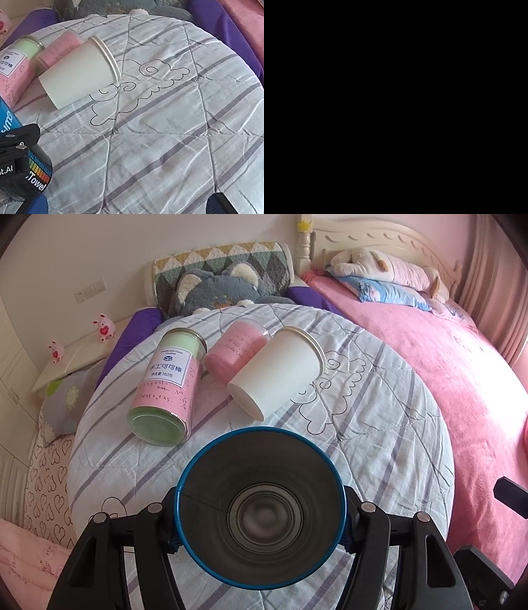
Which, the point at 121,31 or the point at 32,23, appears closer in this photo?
the point at 121,31

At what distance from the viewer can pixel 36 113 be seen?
1.022ft

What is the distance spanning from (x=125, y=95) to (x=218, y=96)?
0.12m

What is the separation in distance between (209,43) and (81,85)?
0.24 metres

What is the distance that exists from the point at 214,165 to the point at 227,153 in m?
0.02

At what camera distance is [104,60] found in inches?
11.32

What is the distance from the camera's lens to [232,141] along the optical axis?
243mm

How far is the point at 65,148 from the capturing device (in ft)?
0.86

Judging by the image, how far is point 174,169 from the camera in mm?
227

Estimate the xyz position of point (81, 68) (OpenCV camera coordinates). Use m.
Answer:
(-0.062, -0.049, 0.287)

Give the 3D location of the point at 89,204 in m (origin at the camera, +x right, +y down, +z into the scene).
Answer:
(-0.040, 0.093, 0.209)

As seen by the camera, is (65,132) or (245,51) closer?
(65,132)

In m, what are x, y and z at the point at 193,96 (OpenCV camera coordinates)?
(0.080, -0.015, 0.299)

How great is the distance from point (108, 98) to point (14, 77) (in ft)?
0.46

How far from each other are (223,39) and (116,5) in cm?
46.4

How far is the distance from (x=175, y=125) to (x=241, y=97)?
0.346 feet

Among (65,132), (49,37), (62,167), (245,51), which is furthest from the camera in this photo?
(245,51)

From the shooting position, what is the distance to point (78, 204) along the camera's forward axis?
0.691ft

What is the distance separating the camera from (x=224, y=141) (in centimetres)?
24.5

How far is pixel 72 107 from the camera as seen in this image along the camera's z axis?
0.31 metres

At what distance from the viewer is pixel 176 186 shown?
213 mm

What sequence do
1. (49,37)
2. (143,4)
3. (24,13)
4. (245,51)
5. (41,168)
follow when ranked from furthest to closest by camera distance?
(24,13) → (143,4) → (245,51) → (49,37) → (41,168)

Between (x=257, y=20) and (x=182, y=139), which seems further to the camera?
(x=257, y=20)
